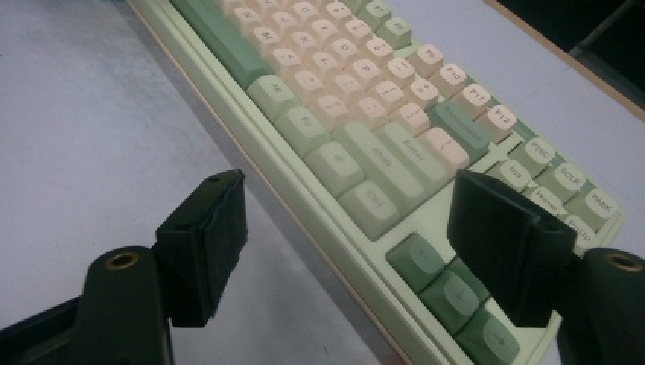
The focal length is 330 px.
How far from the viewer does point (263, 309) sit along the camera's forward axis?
0.128 meters

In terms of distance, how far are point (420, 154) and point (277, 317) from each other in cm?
9.7

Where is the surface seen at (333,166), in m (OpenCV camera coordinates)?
(0.005, -0.007, 0.141)

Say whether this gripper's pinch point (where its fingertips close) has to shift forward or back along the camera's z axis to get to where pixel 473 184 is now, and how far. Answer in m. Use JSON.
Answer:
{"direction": "back", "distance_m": 0.024}

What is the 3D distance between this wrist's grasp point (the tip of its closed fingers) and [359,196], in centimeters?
2.4

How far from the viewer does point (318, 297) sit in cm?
13.7

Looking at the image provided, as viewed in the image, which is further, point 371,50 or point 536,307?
point 371,50

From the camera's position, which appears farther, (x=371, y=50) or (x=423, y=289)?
(x=371, y=50)

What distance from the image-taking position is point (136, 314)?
52 millimetres

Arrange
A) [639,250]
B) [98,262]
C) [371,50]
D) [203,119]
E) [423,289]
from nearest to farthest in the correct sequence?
[98,262], [423,289], [203,119], [371,50], [639,250]

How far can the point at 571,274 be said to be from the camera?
6.6cm

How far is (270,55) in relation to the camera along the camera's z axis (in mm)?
171

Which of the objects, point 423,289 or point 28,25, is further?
point 28,25

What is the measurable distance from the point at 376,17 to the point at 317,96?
0.087m

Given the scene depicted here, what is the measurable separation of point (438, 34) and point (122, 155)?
0.286m

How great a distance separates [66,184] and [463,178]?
148mm

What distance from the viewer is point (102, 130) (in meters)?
0.150

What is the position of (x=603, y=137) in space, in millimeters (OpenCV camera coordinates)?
(249, -40, 291)

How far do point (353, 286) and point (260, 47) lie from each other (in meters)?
0.127

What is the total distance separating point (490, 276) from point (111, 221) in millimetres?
133

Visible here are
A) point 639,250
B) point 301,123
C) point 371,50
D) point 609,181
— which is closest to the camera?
point 301,123

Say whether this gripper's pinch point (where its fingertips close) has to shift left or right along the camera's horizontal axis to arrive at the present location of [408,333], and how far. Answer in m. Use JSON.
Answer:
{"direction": "right", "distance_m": 0.023}

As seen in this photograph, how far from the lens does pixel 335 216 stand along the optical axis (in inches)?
5.33

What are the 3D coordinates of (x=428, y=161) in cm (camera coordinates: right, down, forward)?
(5.0, -1.0, 15.7)

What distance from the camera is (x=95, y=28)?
0.603 ft

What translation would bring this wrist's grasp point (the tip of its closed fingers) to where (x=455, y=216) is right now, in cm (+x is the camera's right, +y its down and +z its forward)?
(3.1, 0.4, -1.5)

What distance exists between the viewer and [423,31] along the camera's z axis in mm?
303
